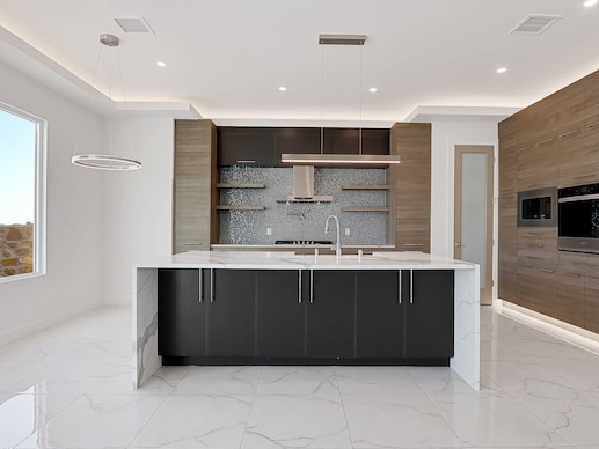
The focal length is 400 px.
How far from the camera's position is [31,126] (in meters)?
4.41

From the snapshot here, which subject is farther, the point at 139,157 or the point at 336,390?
the point at 139,157

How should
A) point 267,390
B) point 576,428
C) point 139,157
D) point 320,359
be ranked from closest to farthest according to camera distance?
point 576,428, point 267,390, point 320,359, point 139,157

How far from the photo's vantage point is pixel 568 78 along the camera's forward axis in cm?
450

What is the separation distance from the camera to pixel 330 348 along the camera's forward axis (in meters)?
3.10

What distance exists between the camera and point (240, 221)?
6.27 metres

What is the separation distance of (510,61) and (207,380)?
414cm

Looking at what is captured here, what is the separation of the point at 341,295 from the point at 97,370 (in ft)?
6.44

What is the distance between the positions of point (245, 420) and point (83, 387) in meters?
1.28

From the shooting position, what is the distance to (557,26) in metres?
3.34

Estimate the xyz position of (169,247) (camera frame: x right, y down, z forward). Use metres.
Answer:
(-1.81, 0.32, 5.62)

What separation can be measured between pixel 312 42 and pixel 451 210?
3234 millimetres

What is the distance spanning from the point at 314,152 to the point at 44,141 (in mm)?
3373

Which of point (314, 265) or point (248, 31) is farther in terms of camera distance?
point (248, 31)

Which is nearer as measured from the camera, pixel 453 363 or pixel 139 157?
pixel 453 363

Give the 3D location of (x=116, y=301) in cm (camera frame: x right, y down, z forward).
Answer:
(-257, 108, 566)

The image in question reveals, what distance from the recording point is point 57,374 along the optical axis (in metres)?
3.04

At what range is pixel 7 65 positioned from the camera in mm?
3880

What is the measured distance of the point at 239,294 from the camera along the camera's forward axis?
3.11 metres

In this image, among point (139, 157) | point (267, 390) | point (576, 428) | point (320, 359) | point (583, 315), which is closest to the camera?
point (576, 428)

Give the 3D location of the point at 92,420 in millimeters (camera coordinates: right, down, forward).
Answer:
(-1184, 1122, 2298)

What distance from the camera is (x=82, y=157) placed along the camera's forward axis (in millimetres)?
3247

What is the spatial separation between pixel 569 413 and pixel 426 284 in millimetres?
1180
